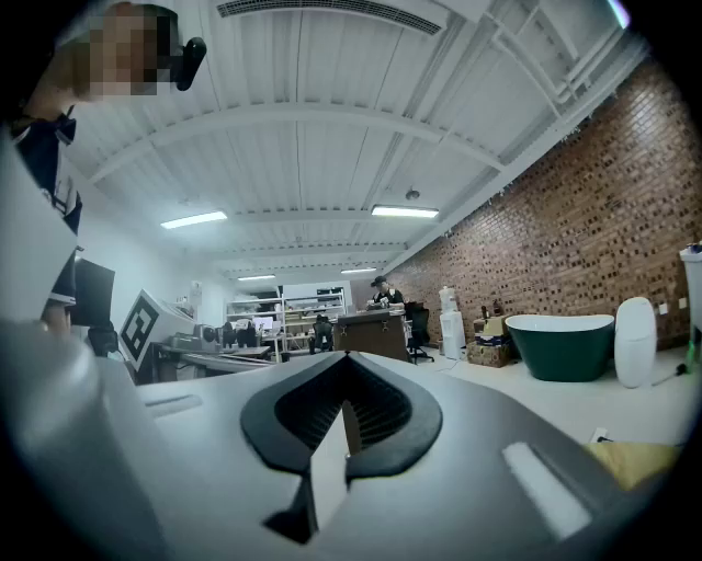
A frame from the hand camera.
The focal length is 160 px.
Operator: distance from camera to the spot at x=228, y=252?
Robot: 3792 millimeters
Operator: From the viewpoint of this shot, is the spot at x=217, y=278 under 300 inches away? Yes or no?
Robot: Yes
